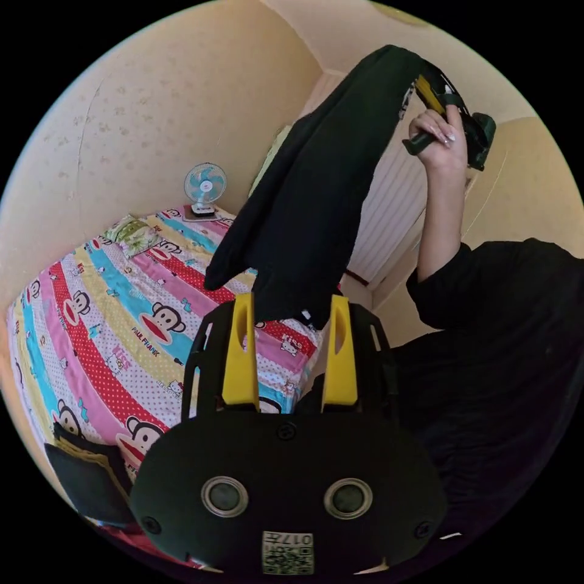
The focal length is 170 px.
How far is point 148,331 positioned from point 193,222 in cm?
91.7

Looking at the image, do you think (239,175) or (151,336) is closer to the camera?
(151,336)

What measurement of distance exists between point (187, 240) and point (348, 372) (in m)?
1.16

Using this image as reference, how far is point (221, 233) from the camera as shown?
107.5 cm

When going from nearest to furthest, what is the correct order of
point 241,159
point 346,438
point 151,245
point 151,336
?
point 346,438 → point 151,336 → point 151,245 → point 241,159

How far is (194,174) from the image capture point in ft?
2.93

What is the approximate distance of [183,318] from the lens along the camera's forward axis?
0.60 meters

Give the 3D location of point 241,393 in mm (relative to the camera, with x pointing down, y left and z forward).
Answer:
(39, 22, 63)

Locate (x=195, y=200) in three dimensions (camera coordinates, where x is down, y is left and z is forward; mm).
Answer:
(-756, 765, 1064)

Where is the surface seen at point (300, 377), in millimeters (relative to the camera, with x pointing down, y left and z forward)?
(293, -20, 599)

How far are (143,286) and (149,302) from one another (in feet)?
0.37

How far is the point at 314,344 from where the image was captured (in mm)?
743

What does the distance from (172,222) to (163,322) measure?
86.1 centimetres

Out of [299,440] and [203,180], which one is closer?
[299,440]

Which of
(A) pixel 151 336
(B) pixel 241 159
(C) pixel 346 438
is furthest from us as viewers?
(B) pixel 241 159

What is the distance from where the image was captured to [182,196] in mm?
1109

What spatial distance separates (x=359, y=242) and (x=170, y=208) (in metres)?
2.24

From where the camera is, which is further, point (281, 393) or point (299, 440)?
point (281, 393)

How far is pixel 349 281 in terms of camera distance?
2421 mm

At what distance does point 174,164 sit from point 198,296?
43.22 inches

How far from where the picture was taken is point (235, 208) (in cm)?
184.6

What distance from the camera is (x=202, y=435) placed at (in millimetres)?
42

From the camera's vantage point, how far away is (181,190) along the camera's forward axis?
41.59 inches
